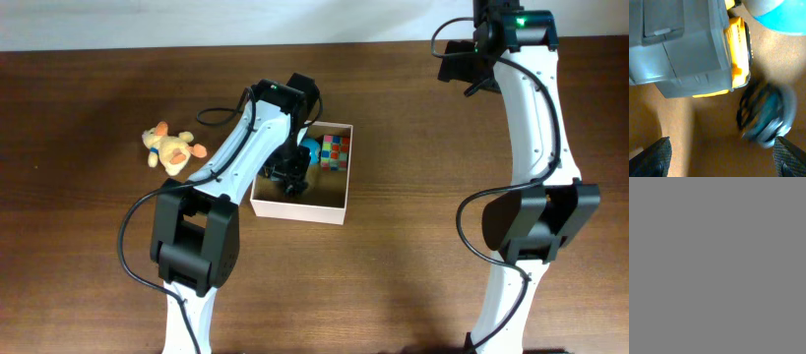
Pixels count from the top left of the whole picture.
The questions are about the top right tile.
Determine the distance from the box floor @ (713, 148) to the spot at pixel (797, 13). roughly 150 millimetres
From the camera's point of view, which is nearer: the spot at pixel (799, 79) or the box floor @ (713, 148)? the spot at pixel (799, 79)
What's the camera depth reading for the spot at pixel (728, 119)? roughly 173 millimetres
